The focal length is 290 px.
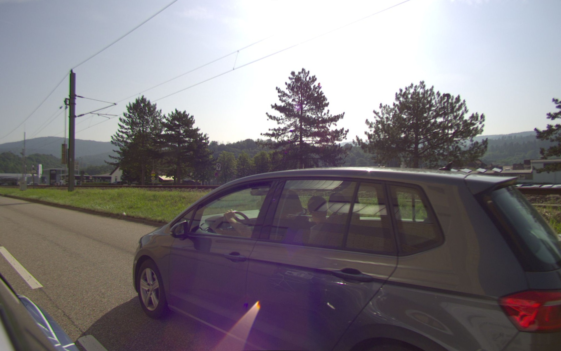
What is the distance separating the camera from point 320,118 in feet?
93.6

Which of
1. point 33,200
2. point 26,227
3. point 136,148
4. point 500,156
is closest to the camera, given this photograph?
point 500,156

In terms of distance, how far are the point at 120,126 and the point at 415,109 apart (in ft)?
163

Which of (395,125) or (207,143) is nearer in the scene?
(395,125)

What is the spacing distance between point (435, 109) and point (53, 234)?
2419cm

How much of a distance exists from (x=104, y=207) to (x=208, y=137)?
34.5 metres

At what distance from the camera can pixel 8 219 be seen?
38.8 feet

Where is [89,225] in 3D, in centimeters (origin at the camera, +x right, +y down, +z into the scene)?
(-626, 165, 976)

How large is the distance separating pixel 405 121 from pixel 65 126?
1050 inches

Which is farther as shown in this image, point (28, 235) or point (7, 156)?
point (7, 156)

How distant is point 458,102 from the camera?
70.3 ft

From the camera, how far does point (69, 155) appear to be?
76.3 ft

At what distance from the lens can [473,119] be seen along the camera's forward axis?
72.0 ft

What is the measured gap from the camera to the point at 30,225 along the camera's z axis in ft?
32.8

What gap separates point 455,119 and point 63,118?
31.0m

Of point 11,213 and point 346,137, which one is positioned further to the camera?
point 346,137

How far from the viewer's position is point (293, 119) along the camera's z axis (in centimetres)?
3196

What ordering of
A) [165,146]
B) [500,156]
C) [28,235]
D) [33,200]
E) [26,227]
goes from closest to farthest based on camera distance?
[500,156] < [28,235] < [26,227] < [33,200] < [165,146]

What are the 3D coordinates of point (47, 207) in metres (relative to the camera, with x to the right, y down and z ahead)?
(-13.51, 1.88, 17.22)

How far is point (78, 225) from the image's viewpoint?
9.91m

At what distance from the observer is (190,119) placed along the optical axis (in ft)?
154

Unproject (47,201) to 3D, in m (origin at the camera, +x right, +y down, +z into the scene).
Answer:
(-14.83, 1.73, 18.88)

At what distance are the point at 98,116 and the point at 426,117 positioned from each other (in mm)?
26063
